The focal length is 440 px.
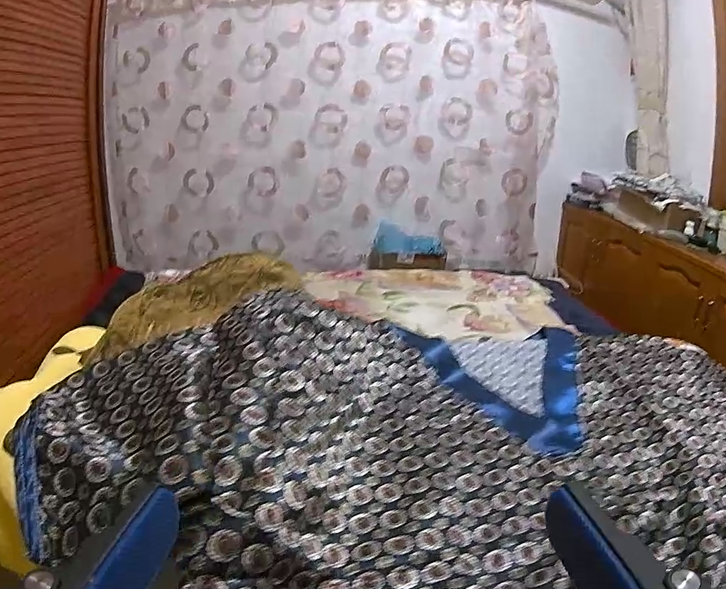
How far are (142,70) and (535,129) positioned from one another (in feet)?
6.502

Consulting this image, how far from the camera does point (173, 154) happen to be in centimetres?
195.2

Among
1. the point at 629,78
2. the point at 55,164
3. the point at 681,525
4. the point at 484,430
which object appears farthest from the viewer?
the point at 629,78

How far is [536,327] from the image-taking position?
121.0 centimetres

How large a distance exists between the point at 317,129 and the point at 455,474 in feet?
6.525

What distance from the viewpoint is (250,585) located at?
17.9 cm

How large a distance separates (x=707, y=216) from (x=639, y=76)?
851 mm

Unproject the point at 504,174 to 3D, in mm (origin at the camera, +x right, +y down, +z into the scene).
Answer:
(723, -640, 2156)

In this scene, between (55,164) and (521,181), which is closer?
(55,164)

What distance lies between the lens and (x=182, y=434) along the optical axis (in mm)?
226

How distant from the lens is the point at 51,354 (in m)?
0.511

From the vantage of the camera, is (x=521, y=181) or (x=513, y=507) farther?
(x=521, y=181)

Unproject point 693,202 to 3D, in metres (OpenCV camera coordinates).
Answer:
(1.480, -0.481, 1.565)

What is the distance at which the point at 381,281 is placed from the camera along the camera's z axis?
1.500m

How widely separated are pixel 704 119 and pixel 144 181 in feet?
9.020

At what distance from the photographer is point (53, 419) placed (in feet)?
0.726

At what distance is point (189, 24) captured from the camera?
1.745 metres

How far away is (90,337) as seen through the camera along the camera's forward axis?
559 mm

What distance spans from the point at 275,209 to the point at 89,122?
1.155 metres

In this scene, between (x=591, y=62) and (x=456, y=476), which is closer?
(x=456, y=476)

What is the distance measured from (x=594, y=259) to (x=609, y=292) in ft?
0.671

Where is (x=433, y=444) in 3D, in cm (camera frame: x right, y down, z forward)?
(5.2, 11.0, 31.1)

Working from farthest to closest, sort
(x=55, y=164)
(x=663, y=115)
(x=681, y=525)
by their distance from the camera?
(x=663, y=115) > (x=55, y=164) > (x=681, y=525)
